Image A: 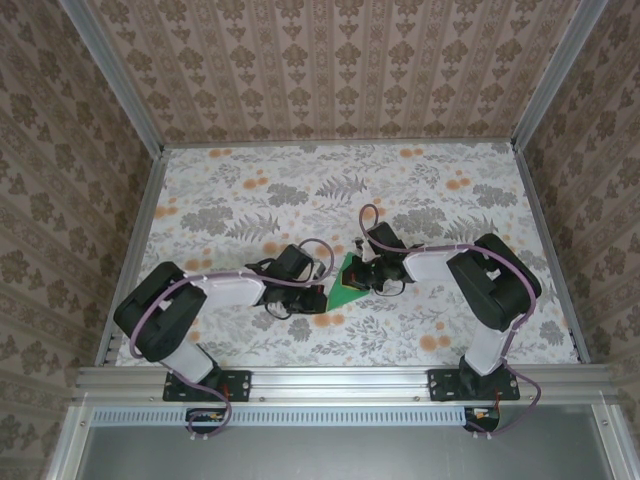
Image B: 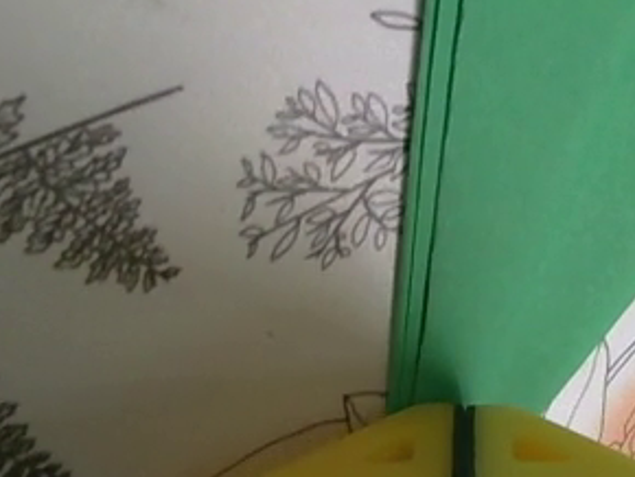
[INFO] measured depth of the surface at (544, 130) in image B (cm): 8.7
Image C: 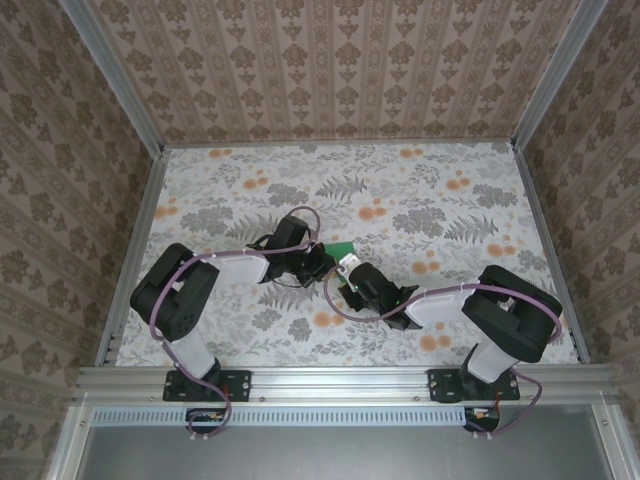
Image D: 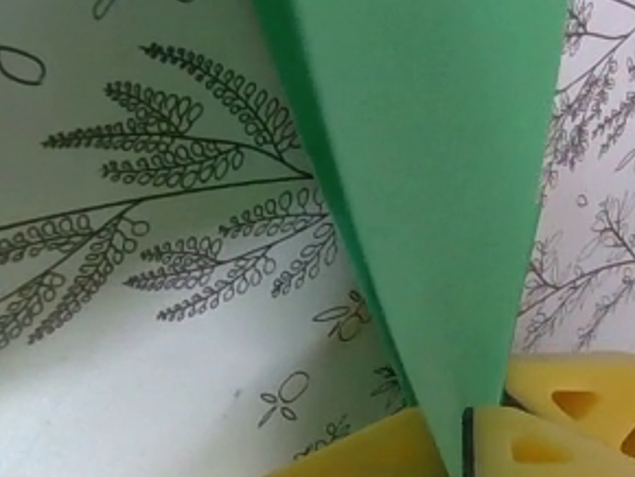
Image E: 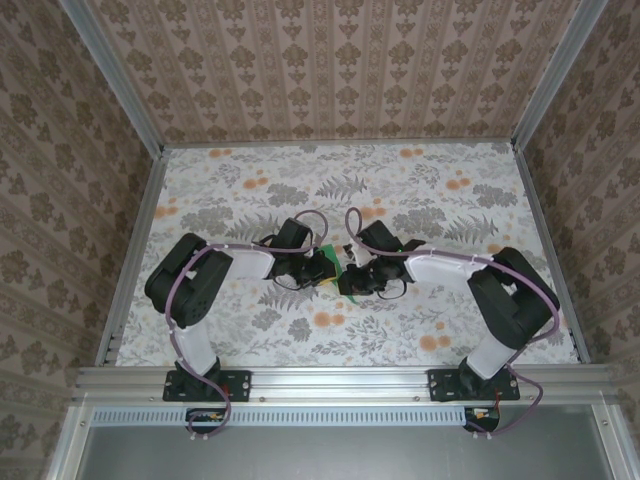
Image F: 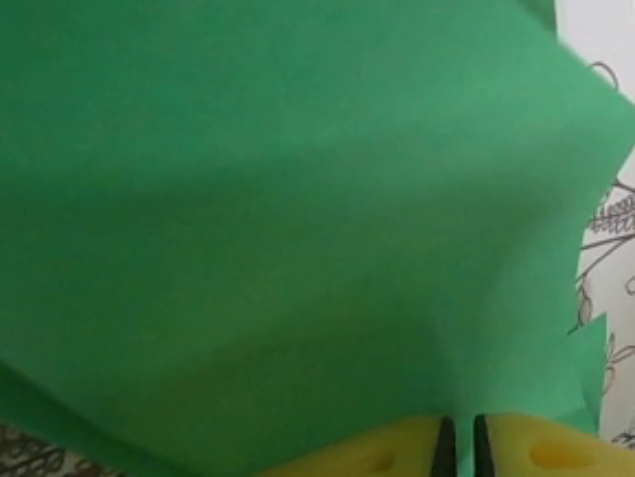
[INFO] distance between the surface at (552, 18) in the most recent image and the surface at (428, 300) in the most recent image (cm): 3.1
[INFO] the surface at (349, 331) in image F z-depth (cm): 8.0
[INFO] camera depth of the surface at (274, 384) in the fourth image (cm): 13.5
